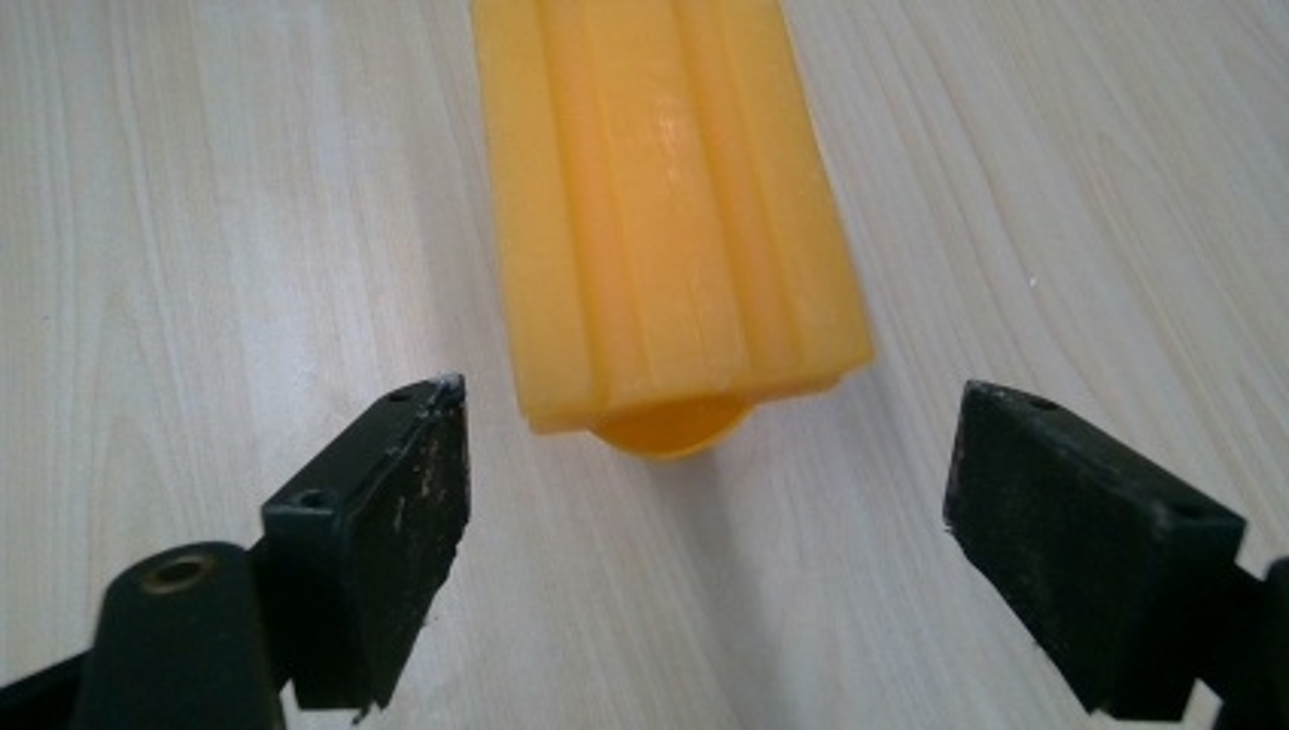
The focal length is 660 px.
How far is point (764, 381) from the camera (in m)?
0.13
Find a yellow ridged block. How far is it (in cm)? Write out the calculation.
Location: (682, 287)
Edge pixels: (495, 239), (827, 194)
Size in the image = sqrt((827 - 495)**2 + (239 - 194)**2) = 335 px
Physical size ~ 6.9 cm
Distance from the camera = focal length * physical size / size in the image = 660 * 6.9 / 335 = 13.6 cm
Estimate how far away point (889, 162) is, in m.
0.24
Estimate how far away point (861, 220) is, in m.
0.23
